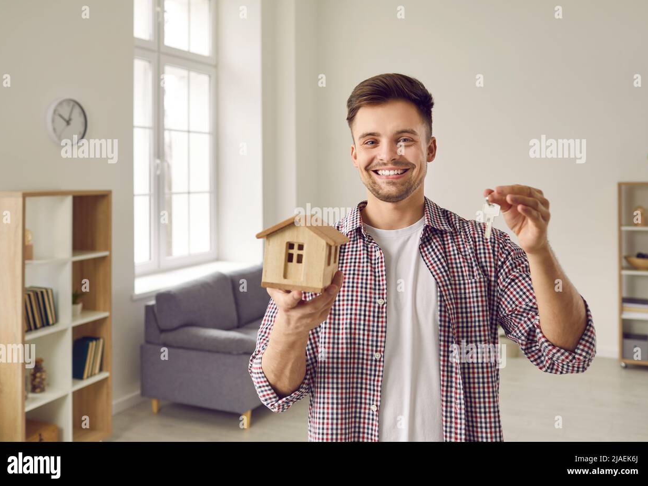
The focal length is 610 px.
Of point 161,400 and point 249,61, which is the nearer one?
point 161,400

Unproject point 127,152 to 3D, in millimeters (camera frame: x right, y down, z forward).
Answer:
(-1342, -617, 4137)

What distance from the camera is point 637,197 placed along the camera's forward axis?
5.14 metres

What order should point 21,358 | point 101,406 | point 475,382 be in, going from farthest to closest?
point 101,406, point 21,358, point 475,382

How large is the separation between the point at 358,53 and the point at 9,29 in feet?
11.5

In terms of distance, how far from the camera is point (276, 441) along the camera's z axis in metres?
3.52

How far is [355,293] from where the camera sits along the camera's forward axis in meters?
1.33

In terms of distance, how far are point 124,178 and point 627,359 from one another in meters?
4.18

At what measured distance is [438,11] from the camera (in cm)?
569

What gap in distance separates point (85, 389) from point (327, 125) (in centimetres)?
358

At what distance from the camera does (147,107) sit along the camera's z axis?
4.74 meters

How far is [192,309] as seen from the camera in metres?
4.06

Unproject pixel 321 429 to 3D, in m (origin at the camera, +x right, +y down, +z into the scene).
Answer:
(0.00, 0.40, 1.30)

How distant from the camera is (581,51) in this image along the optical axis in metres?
5.25

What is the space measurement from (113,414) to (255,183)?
2366 mm

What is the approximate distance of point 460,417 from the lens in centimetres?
126

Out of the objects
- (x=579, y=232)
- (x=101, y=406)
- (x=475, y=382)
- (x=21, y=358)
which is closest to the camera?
(x=475, y=382)

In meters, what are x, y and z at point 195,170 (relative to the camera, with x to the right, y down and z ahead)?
(-1.15, -0.65, 5.39)

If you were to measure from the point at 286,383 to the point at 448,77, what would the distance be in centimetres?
496

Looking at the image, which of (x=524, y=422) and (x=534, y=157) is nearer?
(x=524, y=422)

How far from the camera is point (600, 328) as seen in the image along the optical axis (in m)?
5.38

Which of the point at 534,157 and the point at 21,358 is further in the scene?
the point at 534,157

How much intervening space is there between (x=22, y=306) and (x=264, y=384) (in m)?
2.12
